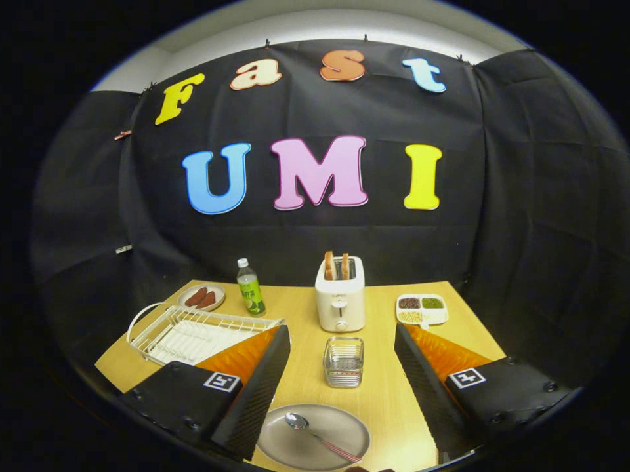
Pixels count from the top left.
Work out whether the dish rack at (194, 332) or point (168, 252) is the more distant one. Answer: point (168, 252)
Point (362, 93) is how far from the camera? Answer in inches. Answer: roughly 25.2 inches
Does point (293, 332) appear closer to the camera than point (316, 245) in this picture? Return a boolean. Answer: true
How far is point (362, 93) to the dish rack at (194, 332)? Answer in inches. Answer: roughly 43.8 inches
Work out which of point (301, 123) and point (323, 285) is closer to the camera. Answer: point (323, 285)
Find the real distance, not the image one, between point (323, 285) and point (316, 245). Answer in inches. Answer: roughly 13.6 inches
